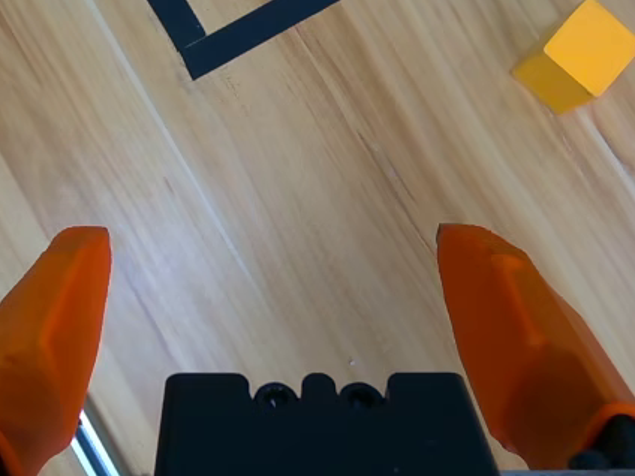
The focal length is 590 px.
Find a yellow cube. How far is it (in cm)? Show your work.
Location: (575, 62)
Edge pixels: (553, 34), (606, 87)
Apparent size = √((606 − 553)² + (87 − 34)²) = 75 px
Actual size ≈ 3.9 cm
Depth = focal length × actual size ÷ apparent size = 590 × 3.9 ÷ 75 = 30.7 cm
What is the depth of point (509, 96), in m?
0.342
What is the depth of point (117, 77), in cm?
34.6
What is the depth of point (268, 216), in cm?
34.0
